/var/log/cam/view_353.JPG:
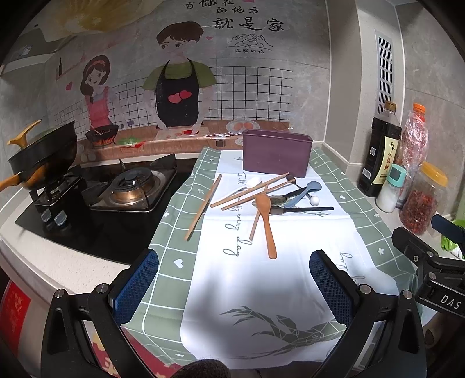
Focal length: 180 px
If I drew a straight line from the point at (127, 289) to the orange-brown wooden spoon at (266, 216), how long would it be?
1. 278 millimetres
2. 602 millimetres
1
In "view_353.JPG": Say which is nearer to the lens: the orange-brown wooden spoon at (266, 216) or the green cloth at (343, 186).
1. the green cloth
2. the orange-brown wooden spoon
2
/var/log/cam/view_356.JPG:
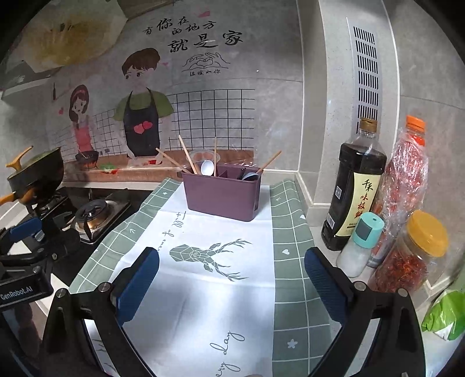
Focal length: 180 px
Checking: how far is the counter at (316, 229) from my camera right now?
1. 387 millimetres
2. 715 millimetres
1
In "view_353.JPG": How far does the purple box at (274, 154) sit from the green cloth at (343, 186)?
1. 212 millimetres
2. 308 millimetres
1
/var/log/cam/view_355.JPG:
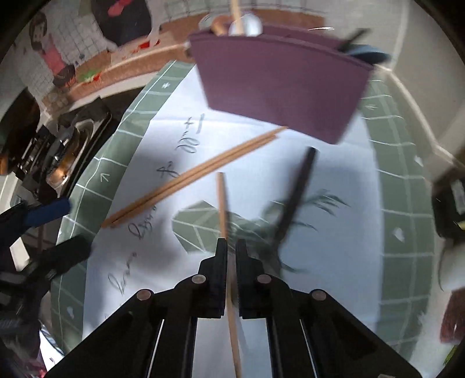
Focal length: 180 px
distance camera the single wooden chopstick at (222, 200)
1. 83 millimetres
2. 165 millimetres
2
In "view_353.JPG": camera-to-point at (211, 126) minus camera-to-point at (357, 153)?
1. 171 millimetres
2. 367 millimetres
1
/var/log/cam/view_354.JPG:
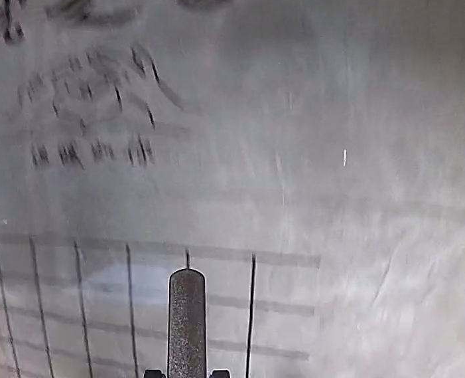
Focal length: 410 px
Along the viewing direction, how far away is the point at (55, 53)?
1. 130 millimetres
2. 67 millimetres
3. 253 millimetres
3
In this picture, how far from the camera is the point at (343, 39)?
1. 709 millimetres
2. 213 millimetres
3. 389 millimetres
2
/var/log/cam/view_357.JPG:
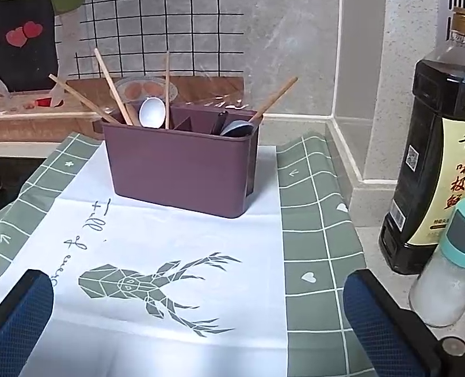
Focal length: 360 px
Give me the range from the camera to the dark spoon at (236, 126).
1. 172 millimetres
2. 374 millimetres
2
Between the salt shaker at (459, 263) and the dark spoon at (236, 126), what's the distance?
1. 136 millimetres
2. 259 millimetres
2
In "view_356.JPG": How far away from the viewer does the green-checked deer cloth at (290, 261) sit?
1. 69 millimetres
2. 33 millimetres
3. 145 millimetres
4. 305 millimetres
4
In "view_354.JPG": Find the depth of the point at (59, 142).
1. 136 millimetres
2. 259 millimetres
2
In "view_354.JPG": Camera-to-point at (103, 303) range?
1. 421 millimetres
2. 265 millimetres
2
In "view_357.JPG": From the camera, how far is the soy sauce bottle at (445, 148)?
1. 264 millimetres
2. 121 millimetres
1
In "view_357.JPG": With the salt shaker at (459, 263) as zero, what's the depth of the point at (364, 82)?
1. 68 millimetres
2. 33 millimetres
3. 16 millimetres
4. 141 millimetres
4
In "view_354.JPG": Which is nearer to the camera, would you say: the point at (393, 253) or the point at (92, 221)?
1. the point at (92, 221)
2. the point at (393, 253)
2
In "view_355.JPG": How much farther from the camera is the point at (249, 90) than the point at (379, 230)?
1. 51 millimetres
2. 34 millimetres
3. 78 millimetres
2
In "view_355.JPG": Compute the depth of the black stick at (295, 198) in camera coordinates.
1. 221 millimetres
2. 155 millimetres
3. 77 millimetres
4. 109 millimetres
2
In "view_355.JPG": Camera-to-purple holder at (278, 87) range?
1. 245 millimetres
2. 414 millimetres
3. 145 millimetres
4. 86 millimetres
3
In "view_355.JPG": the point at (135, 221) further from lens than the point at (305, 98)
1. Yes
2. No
1
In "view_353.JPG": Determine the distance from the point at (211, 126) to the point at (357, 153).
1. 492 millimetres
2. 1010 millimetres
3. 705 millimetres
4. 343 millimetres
1
